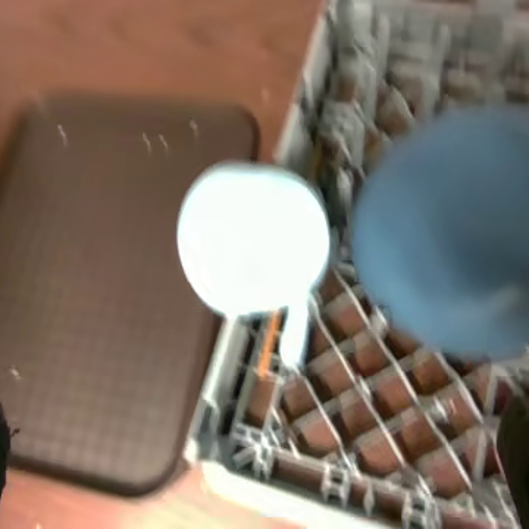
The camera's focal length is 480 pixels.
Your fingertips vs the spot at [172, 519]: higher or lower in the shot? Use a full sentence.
In the shot, the fingertips appear higher than the spot at [172, 519].

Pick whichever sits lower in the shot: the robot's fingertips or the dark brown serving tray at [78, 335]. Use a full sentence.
The robot's fingertips are lower in the shot.

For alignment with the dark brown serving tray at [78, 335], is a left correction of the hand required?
yes

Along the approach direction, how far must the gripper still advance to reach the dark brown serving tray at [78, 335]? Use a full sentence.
Depth-wise, along the approach, the dark brown serving tray at [78, 335] lies in front of the fingers by 13.2 in.

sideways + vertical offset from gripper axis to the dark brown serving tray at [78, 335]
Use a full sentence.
In the tool frame, pointing the fingers straight at the dark brown serving tray at [78, 335] calls for a shift of 7.1 in left and 7.8 in down.

